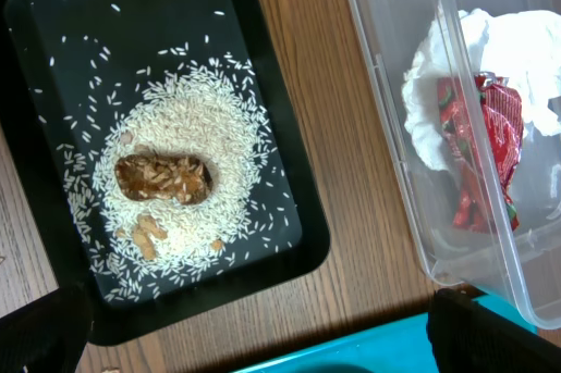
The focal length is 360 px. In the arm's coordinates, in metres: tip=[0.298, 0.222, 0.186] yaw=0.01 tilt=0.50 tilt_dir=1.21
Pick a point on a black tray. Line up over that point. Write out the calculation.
Black tray: pixel (22, 4)
Spot straight below the gripper: (212, 222)
Gap right in the image ≈ -0.141 m
Gap up in the image ≈ 0.160 m
Image right, in the arm's axes = (cos(yaw), sin(yaw)) = (cos(0.01), sin(0.01)) = (1.000, 0.010)
Image up, in the arm's axes = (-sin(yaw), cos(yaw)) = (-0.010, 1.000)
Move = gap right × image right + gap up × image up = -0.141 × (1.000, 0.010) + 0.160 × (-0.010, 1.000) = (-0.143, 0.159) m
Goal = tip + move = (0.298, 0.222) + (-0.143, 0.159) = (0.155, 0.381) m
Length of the move = √((-0.143)² + 0.159²) = 0.214 m
Lined up before the move (within 0.02 m)? 0.214 ≥ 0.02, so no
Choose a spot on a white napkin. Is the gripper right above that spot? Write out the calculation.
White napkin: pixel (527, 46)
Spot straight below the gripper: (212, 222)
Gap right in the image ≈ 0.260 m
Gap up in the image ≈ 0.149 m
Image right, in the arm's axes = (cos(yaw), sin(yaw)) = (cos(0.01), sin(0.01)) = (1.000, 0.010)
Image up, in the arm's axes = (-sin(yaw), cos(yaw)) = (-0.010, 1.000)
Move = gap right × image right + gap up × image up = 0.260 × (1.000, 0.010) + 0.149 × (-0.010, 1.000) = (0.259, 0.152) m
Goal = tip + move = (0.298, 0.222) + (0.259, 0.152) = (0.557, 0.374) m
Length of the move = √(0.259² + 0.152²) = 0.300 m
Lined up (within 0.02 m)? 0.300 ≥ 0.02, so no
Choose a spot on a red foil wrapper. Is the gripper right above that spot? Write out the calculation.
Red foil wrapper: pixel (501, 100)
Spot straight below the gripper: (212, 222)
Gap right in the image ≈ 0.208 m
Gap up in the image ≈ 0.095 m
Image right, in the arm's axes = (cos(yaw), sin(yaw)) = (cos(0.01), sin(0.01)) = (1.000, 0.010)
Image up, in the arm's axes = (-sin(yaw), cos(yaw)) = (-0.010, 1.000)
Move = gap right × image right + gap up × image up = 0.208 × (1.000, 0.010) + 0.095 × (-0.010, 1.000) = (0.207, 0.097) m
Goal = tip + move = (0.298, 0.222) + (0.207, 0.097) = (0.505, 0.319) m
Length of the move = √(0.207² + 0.097²) = 0.229 m
Lined up (within 0.02 m)? 0.229 ≥ 0.02, so no
